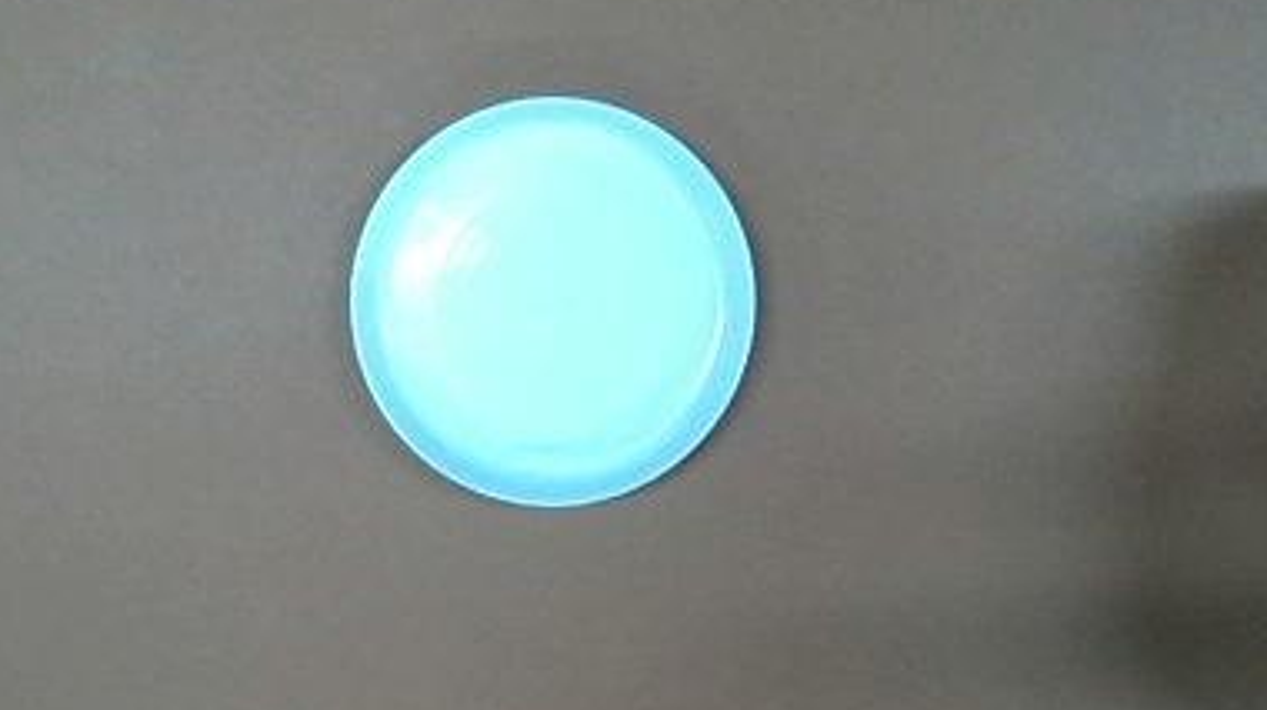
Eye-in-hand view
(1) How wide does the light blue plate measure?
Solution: 18.6 cm
